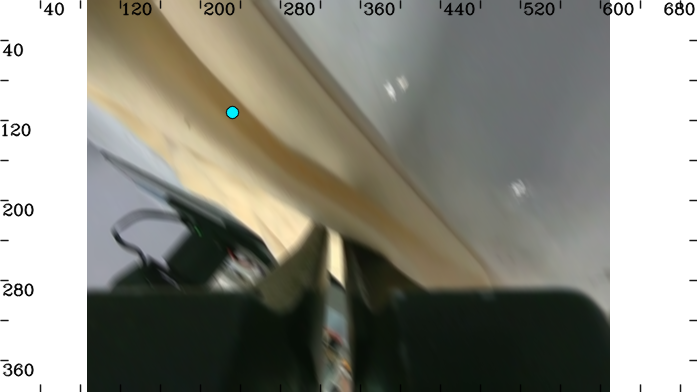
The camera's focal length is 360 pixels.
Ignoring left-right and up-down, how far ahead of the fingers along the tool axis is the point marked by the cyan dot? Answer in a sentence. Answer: Moving straight along its axis, the tool tip reaches the level of the point marked by the cyan dot after 12 mm.
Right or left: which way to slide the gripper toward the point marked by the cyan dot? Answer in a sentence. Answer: The lateral correction needed for the point marked by the cyan dot is to the left.
